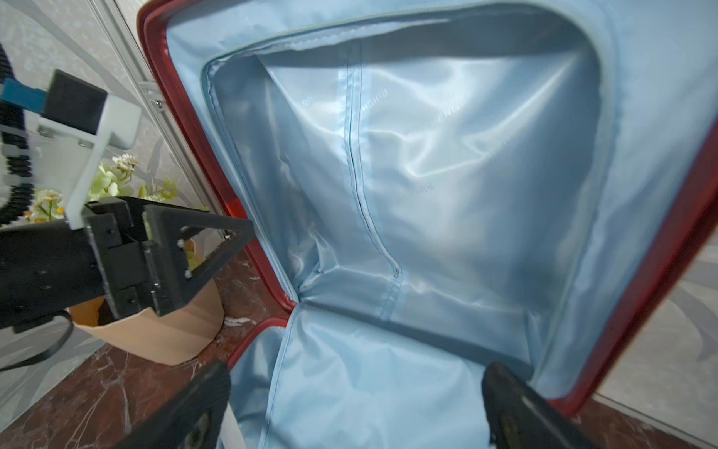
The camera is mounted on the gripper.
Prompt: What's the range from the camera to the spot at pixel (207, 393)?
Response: 3.2 inches.

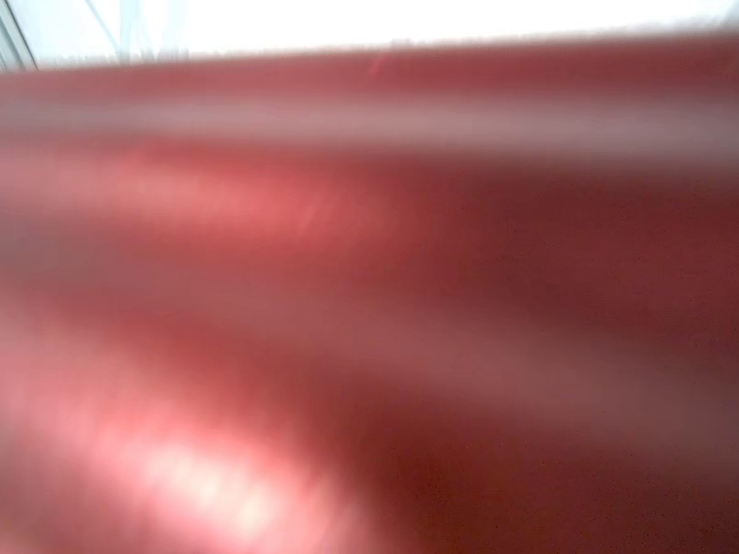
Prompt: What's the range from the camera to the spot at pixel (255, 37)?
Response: 12.0 inches.

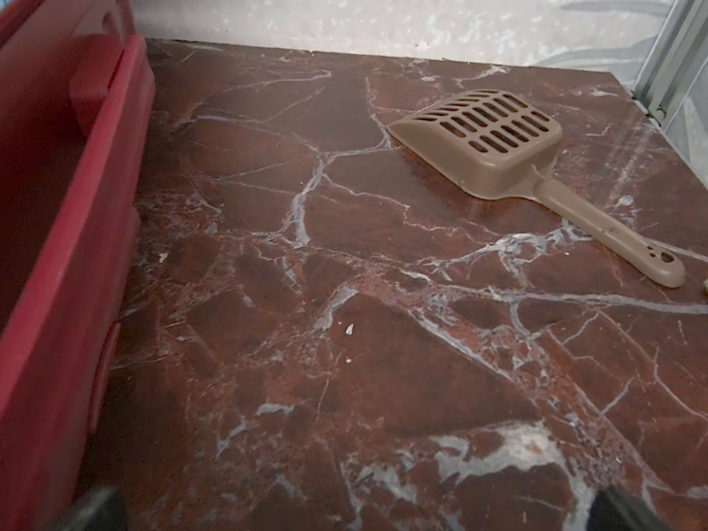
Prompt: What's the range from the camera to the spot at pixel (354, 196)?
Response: 11.2 inches.

